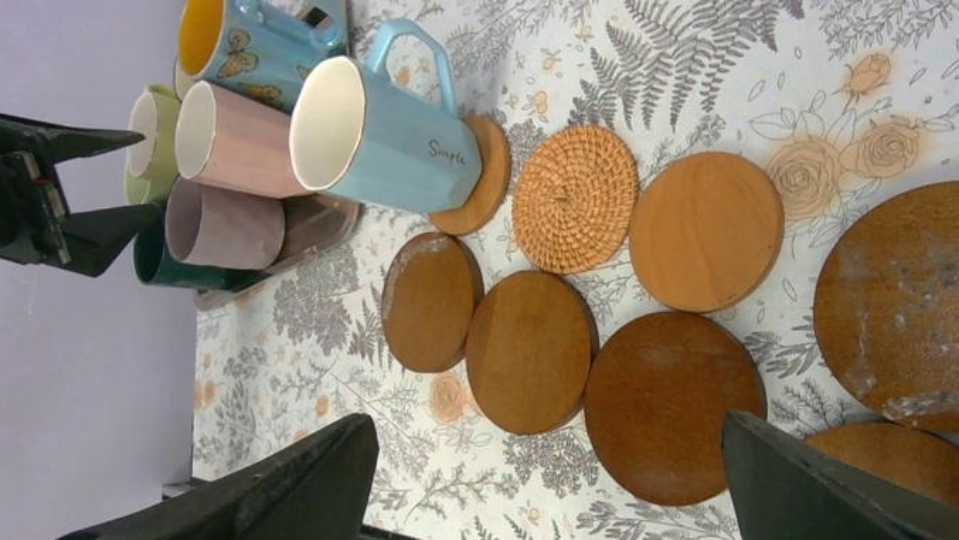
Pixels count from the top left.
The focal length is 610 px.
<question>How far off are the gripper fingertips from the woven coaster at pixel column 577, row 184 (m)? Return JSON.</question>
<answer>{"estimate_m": 0.277}</answer>
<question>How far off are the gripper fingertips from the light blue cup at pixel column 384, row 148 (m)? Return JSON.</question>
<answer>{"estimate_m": 0.274}</answer>
